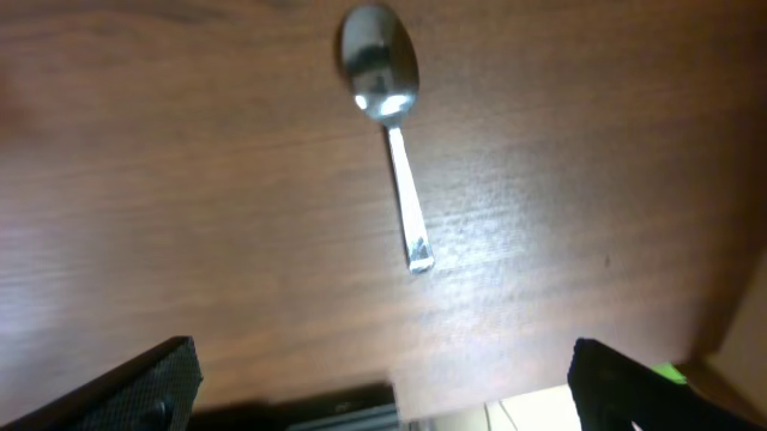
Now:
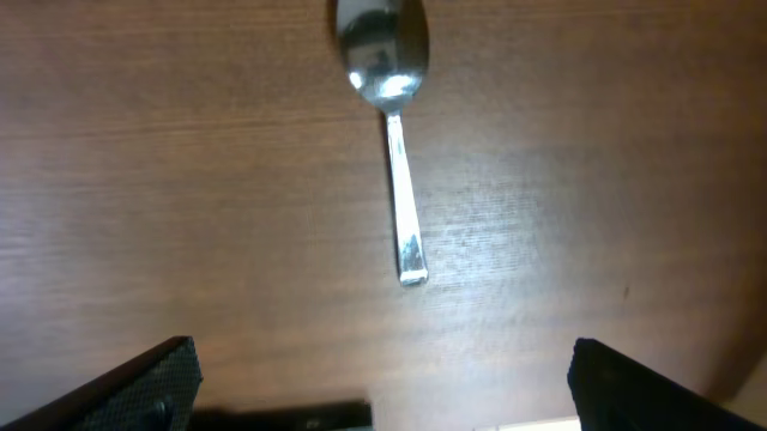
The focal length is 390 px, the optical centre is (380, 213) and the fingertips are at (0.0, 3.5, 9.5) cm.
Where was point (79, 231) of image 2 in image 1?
[112, 249]
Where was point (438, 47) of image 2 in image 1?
[425, 70]
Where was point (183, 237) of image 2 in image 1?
[213, 247]
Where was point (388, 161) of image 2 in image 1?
[392, 166]
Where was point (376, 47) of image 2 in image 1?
[375, 74]
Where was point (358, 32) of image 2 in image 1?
[360, 64]
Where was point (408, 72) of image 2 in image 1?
[403, 92]
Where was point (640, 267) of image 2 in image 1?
[616, 239]
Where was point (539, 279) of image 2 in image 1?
[530, 257]
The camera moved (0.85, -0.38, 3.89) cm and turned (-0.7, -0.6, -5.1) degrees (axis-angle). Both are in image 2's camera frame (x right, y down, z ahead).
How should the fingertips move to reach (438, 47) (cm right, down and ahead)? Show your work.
Same point in image 1: (425, 70)
Lens distortion: small
Without the rotation = (425, 70) rotated by (0.7, 0.6, 5.1) degrees = (442, 69)
Disparity in y = 69 − 47 = 22 px
Pixels from centre = 69 − 213 = -144 px
Depth = (focal length × move down − pixels from centre × move ahead) ÷ disparity = (390 × (-0.38) − (-144) × 3.89) ÷ 22 = (-148.2 − (-560.16)) ÷ 22 = 411.96 ÷ 22 = 18.7 cm
Right of the camera = (x − centre x) × depth ÷ focal length = (438 − 380) × 18.7 ÷ 390 = 2.8 cm
Down from the camera = (y − centre y) × depth ÷ focal length = (47 − 213) × 18.7 ÷ 390 = -8.0 cm
Offset = (right, down, depth) − fingertips = (2.8, -8.0, 18.7) − (0.0, 3.5, 9.5) = (2.8, -11.5, 9.2) cm
If I closed now, would that point be between the fingertips? no
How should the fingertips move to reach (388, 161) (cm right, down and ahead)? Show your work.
Same point in image 1: (392, 166)
Lens distortion: small, but there's too little parallax to triangulate reliably
Depth by eye ≈ 21.7 cm
Right of the camera = (x − centre x) × depth ÷ focal length = (388 − 380) × 21.7 ÷ 390 = 0.4 cm
Down from the camera = (y − centre y) × depth ÷ focal length = (161 − 213) × 21.7 ÷ 390 = -2.9 cm
Offset = (right, down, depth) − fingertips = (0.4, -2.9, 21.7) − (0.0, 3.5, 9.5) = (0.4, -6.4, 12.2) cm
If I closed now, would that point be between the fingertips? no
